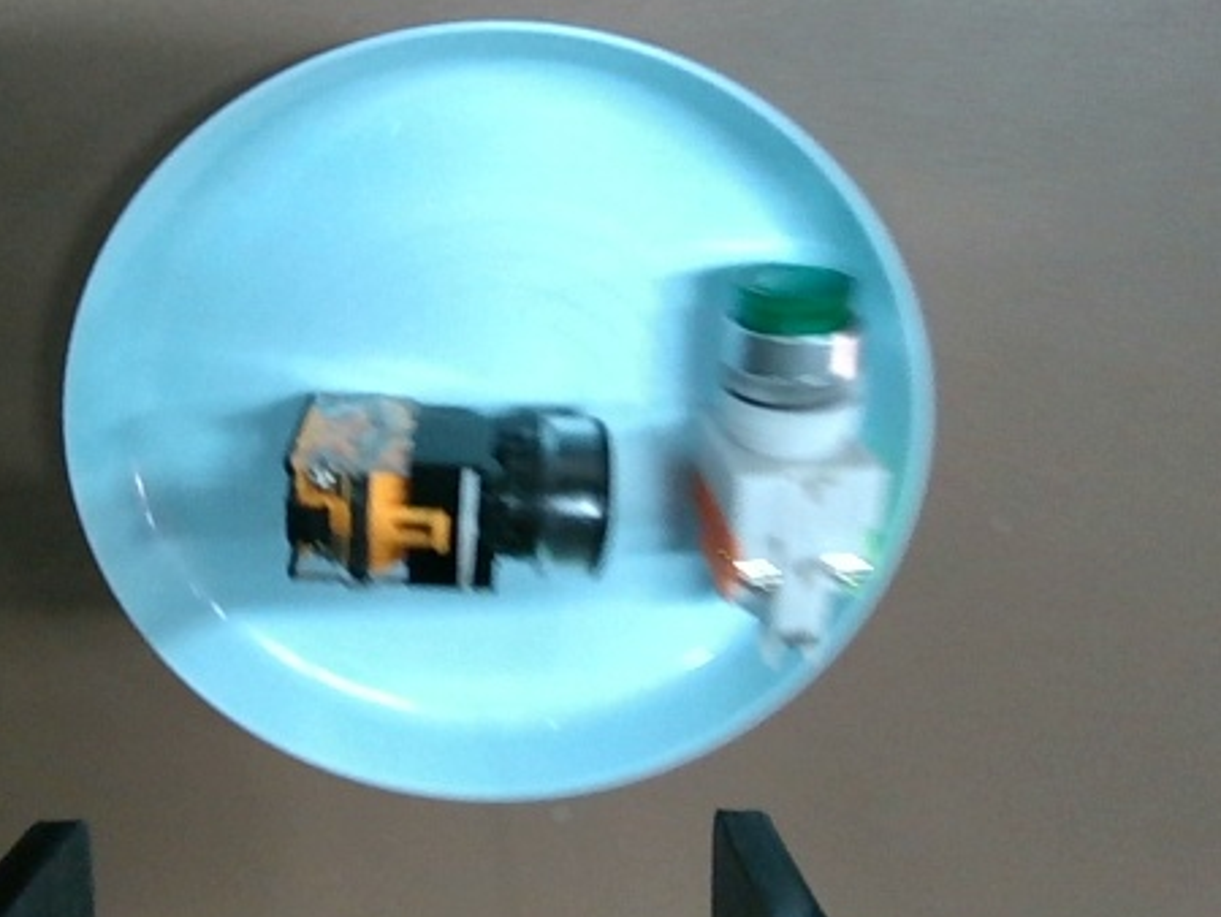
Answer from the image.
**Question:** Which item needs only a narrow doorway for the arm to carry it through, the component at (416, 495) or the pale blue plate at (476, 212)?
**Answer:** The component.

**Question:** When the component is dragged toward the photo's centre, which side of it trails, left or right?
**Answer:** Left.

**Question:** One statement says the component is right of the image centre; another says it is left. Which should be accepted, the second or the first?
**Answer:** The second.

